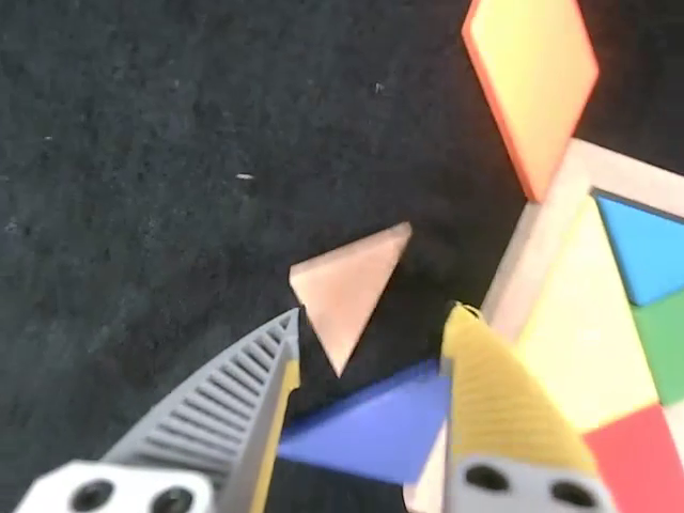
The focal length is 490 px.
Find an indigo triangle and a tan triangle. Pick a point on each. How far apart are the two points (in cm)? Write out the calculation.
Indigo triangle: pixel (374, 429), depth ≈ 14.3 cm
Tan triangle: pixel (344, 286), depth ≈ 13.9 cm
Offset in the image plane ≈ 4.3 cm
Depth offset = 14.3 − 13.9 = 0.4 cm
Straight-line distance = √(offset in the image plane² + depth offset²) = √(4.3² + 0.4²) = 4.3 cm
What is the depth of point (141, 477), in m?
0.072
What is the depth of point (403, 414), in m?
0.142
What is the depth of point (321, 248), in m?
0.136
